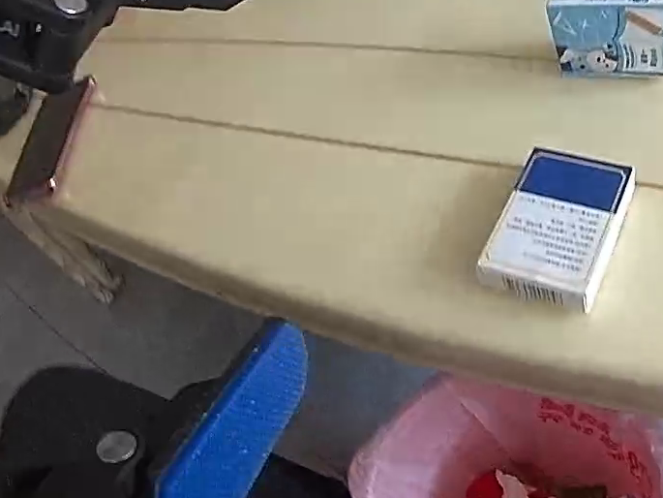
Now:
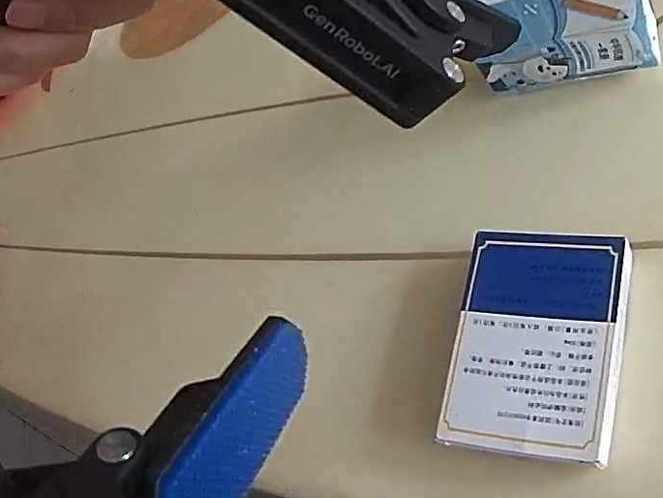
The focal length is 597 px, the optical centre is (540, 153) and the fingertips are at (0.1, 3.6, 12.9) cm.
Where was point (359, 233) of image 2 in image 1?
[440, 142]
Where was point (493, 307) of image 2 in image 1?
[535, 191]
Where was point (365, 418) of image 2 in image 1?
[418, 259]
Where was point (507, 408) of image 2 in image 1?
[531, 251]
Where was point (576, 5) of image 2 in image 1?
[633, 18]
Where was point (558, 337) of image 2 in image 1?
[575, 216]
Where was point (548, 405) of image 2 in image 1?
[559, 254]
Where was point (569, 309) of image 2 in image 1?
[586, 201]
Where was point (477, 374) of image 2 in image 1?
[515, 229]
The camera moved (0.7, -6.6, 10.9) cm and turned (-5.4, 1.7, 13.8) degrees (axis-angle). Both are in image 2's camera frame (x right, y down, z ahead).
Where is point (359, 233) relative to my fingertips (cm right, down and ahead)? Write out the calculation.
Match in image 1: (440, 142)
Lens distortion: small
Corrected for the turn = (440, 142) rotated by (5.4, -1.7, -13.8) degrees = (415, 112)
Shift in y = 112 - 233 = -121 px
Pixels from centre = 112 - 153 = -41 px
Depth = (focal length * move down - pixels from centre * move ahead) / shift = (597 * (-6.6) - (-41) * 10.9) / (-121) = (-3940.2 - (-446.9)) / (-121) = -3493.3 / (-121) = 28.9 cm
Right of the camera ≈ -9.1 cm
Down from the camera ≈ 4.0 cm
Offset = (right, down, depth) - fingertips = (-9.1, 4.0, 28.9) - (0.1, 3.6, 12.9) = (-9.2, 0.4, 16.0) cm
Is that point where the fingertips would close? no
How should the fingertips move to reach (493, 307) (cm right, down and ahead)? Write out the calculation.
Match in image 1: (535, 191)
Lens distortion: small
Corrected for the turn = (535, 191) rotated by (5.4, -1.7, -13.8) degrees = (520, 137)
Shift in y = 137 - 307 = -170 px
Pixels from centre = 137 - 153 = -16 px
Depth = (focal length * move down - pixels from centre * move ahead) / shift = (597 * (-6.6) - (-16) * 10.9) / (-170) = (-3940.2 - (-174.4)) / (-170) = -3765.8 / (-170) = 22.2 cm
Right of the camera ≈ -1.8 cm
Down from the camera ≈ 5.9 cm
Offset = (right, down, depth) - fingertips = (-1.8, 5.9, 22.2) - (0.1, 3.6, 12.9) = (-1.9, 2.3, 9.3) cm
Is that point where the fingertips would close? no
